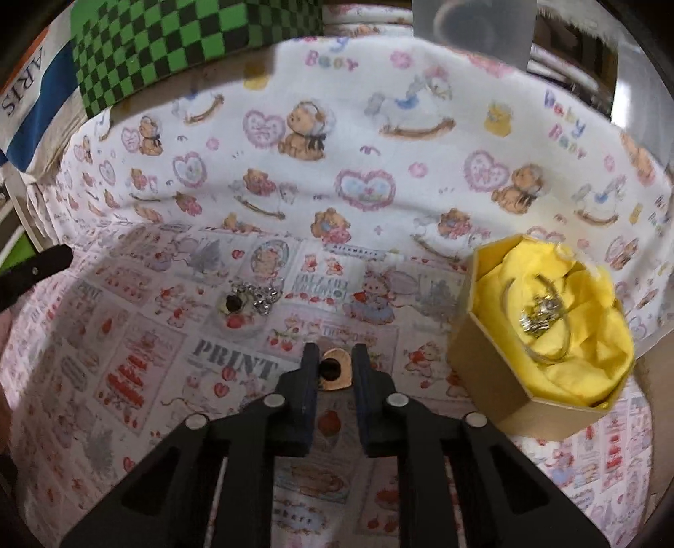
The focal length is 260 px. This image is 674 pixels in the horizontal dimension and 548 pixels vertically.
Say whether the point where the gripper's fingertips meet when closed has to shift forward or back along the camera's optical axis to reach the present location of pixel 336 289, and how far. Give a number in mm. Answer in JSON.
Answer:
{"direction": "forward", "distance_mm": 31}

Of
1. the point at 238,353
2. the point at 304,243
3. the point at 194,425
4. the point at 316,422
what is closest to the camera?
the point at 194,425

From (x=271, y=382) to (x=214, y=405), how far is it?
34 millimetres

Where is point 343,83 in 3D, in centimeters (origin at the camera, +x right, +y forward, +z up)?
(0.4, 10.1, 10.1)

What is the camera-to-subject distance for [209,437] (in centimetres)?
6.0

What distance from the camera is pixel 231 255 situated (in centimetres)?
18.3

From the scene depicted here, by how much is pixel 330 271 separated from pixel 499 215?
0.12m

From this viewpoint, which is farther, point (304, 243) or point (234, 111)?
point (304, 243)

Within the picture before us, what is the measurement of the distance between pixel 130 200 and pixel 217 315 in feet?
0.60

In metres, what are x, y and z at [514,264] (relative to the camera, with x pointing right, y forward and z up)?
(0.110, 0.131, 0.012)

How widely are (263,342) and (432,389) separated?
0.308 feet

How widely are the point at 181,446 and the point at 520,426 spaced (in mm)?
134

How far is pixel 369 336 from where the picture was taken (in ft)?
0.46

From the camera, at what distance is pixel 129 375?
11.7 centimetres

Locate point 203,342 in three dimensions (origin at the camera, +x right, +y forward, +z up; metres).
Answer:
(-0.078, 0.137, -0.034)

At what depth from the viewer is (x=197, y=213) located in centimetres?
20.1

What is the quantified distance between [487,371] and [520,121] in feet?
0.41

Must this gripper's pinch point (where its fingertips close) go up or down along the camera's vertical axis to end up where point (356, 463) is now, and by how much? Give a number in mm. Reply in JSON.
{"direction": "down", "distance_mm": 43}

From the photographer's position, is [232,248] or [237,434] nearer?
[237,434]

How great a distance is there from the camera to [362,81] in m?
0.10

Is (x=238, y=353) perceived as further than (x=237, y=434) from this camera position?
Yes

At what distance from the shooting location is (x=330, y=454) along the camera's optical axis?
0.10 meters

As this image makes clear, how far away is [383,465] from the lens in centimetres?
9.3

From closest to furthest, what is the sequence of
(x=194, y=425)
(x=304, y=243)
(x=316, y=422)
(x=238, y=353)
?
1. (x=194, y=425)
2. (x=316, y=422)
3. (x=238, y=353)
4. (x=304, y=243)

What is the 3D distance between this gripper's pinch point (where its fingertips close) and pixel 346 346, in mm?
9

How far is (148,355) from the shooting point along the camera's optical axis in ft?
0.42

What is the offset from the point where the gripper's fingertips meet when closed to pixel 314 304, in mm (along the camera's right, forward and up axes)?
(-13, 24, 24)
